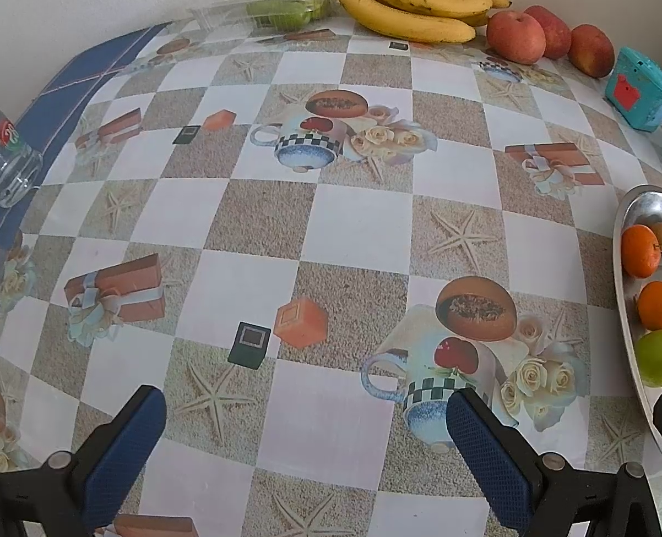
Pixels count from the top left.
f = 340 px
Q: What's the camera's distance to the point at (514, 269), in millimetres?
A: ~197mm
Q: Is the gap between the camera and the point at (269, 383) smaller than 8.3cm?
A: no
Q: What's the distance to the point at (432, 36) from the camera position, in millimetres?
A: ~302mm
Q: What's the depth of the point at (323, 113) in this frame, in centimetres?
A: ~26.5cm
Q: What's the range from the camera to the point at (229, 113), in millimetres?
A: ~274mm
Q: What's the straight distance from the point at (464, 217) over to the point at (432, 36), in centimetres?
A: ~24.3cm
